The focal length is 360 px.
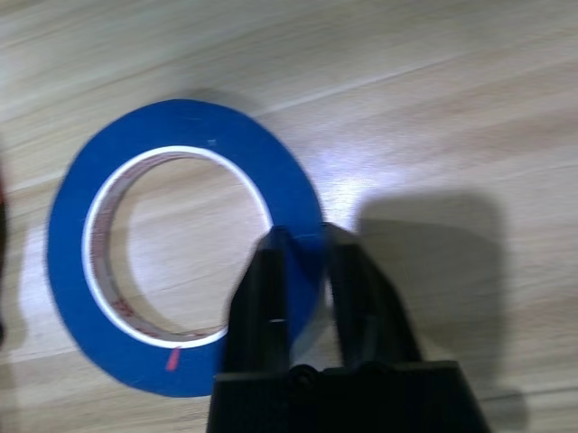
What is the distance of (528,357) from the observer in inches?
5.43

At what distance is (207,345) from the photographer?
14.4 cm

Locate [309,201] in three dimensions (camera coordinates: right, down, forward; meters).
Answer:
(0.010, -0.006, 0.137)

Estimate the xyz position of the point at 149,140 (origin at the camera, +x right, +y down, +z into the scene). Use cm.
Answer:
(-5.5, -3.2, 14.4)

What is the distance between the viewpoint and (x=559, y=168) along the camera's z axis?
13.8 cm

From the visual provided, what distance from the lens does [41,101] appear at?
179 mm

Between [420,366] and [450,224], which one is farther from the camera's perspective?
[450,224]

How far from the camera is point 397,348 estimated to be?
7.8 cm

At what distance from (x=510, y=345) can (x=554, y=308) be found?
0.85 inches

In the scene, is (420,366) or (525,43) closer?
(420,366)

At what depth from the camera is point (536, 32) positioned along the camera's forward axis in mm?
136

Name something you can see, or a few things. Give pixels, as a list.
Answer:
- blue tape ring (181,244)

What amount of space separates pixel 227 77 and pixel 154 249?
0.09 m

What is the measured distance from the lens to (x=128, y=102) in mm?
168

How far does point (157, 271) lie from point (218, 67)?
9.8cm

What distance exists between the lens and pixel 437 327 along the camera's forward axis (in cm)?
14.5

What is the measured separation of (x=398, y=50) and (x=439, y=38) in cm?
1.6
